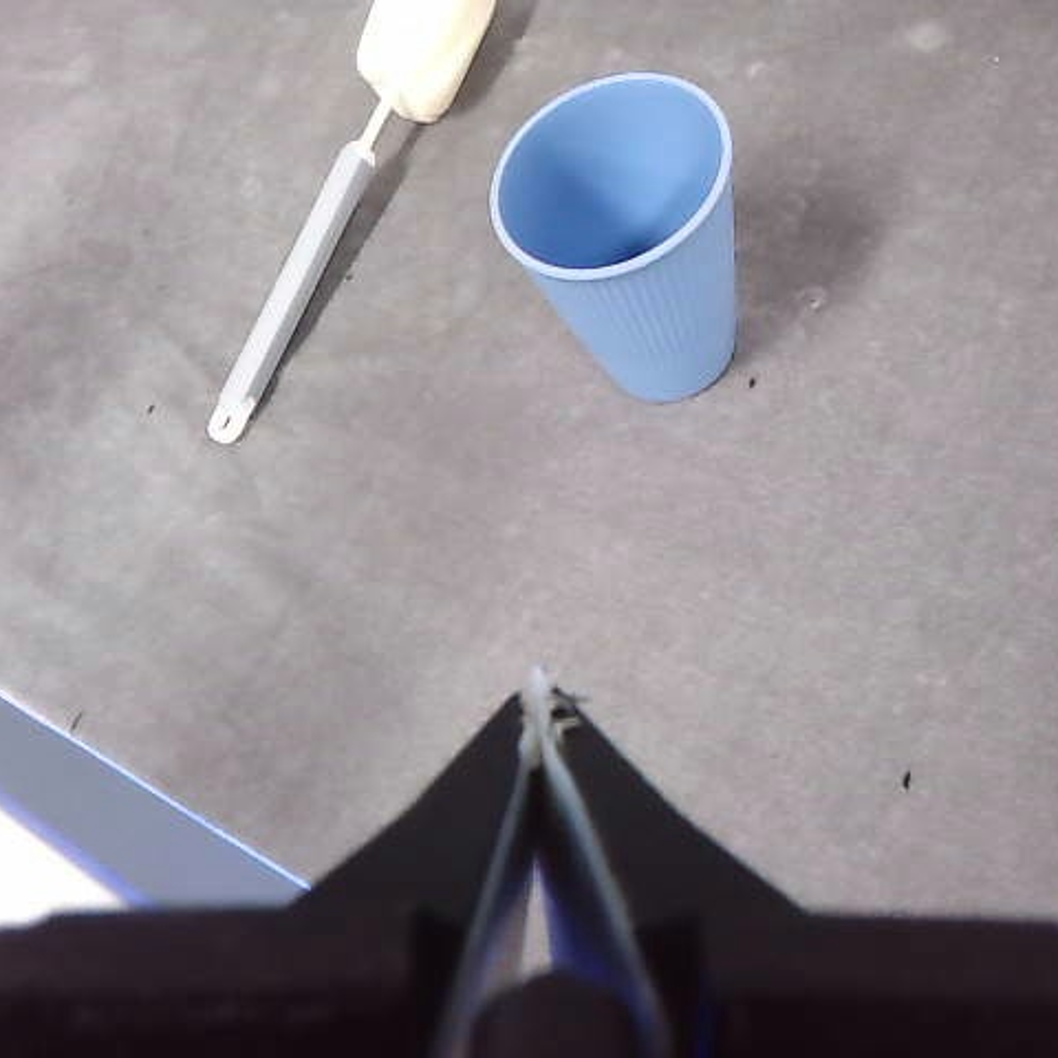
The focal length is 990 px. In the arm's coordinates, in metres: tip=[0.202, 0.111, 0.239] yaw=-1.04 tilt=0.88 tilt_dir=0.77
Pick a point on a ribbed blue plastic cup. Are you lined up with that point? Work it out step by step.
Ribbed blue plastic cup: pixel (613, 186)
Where the gripper would land if lowered vertically: (729, 914)
Gap right in the picture: about -0.014 m
Gap up in the picture: about 0.254 m
Picture right, in the arm's axes = (cos(yaw), sin(yaw)) = (cos(-1.04), sin(-1.04)) = (0.506, -0.862)
Picture up, in the arm's axes = (-sin(yaw), cos(yaw)) = (0.862, 0.506)
Move = gap right * picture right + gap up * picture up = -0.014 * (0.506, -0.862) + 0.254 * (0.862, 0.506) = (0.212, 0.141) m
Goal = tip + move = (0.202, 0.111) + (0.212, 0.141) = (0.414, 0.252) m
Length of the move = sqrt(0.212^2 + 0.141^2) = 0.255 m
Lined up (within 0.02 m)? 0.255 >= 0.02, so no
